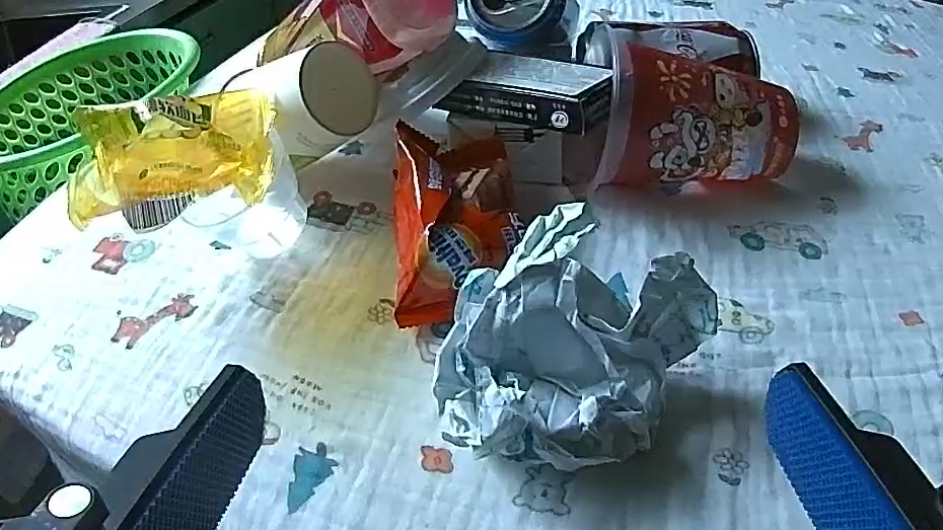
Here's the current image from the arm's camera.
Query: In image coordinates, is the black box near (513, 88) located right or left of the basket near (17, 139)?
Result: right
Query: Given the location of the orange snack wrapper near (446, 230), what camera-frame translation (left/right, up/down, forward/back) would bring the red printed cup near (688, 121) to it? No need to be exact.
Result: left by 118 mm; down by 53 mm; back by 30 mm
Query: Using the orange snack wrapper near (446, 230) as the origin, is the black box near (513, 88) up or down along the image's vertical axis?
Result: up
Query: Moving the basket near (17, 139) toward the orange snack wrapper near (446, 230): up or down, as seen in the picture?
Result: down
Query: hey, quick one: if someone slid the basket near (17, 139) over to the orange snack wrapper near (446, 230), would it be getting closer to the camera or farther from it?
Result: closer
Query: is the red printed cup near (688, 121) less than 99 mm across
Result: yes
Query: would the basket near (17, 139) travel farther from the camera or closer to it on its way to the black box near (513, 88)?
Result: closer
